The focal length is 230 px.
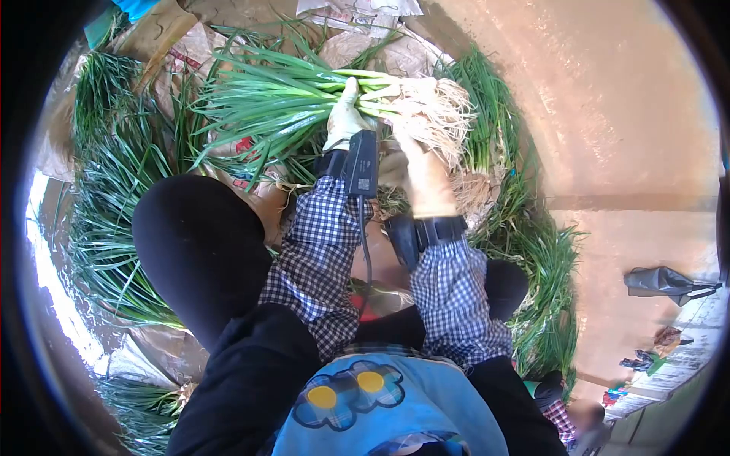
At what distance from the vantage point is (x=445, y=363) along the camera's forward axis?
210 millimetres

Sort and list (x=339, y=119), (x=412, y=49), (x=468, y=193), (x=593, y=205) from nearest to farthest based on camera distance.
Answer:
(x=339, y=119) < (x=468, y=193) < (x=412, y=49) < (x=593, y=205)

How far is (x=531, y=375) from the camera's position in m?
1.366

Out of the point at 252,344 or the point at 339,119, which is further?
the point at 339,119

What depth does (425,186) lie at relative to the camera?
0.280 metres

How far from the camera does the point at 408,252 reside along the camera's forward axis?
0.289 metres

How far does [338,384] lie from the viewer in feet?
0.497

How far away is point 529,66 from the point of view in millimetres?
713

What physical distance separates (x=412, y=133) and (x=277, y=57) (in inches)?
12.10

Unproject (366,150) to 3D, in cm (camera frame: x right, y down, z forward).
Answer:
(-1.4, -7.9, 22.9)

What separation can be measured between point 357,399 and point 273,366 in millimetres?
77

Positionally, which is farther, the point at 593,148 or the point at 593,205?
the point at 593,205

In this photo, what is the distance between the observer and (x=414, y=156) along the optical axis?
0.911 feet

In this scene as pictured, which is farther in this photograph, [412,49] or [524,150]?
[524,150]

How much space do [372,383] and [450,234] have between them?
190 mm

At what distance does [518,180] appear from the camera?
101.3cm

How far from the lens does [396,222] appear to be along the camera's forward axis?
0.933 ft

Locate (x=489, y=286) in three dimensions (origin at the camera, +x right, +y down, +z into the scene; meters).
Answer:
(0.228, 0.121, 0.439)

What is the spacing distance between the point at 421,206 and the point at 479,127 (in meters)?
0.616

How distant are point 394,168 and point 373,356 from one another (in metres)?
0.231

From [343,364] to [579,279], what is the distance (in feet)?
7.794

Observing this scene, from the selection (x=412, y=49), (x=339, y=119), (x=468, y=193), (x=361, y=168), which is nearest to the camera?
(x=361, y=168)

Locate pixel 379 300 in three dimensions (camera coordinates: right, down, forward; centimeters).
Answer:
(-0.2, 22.4, 70.0)
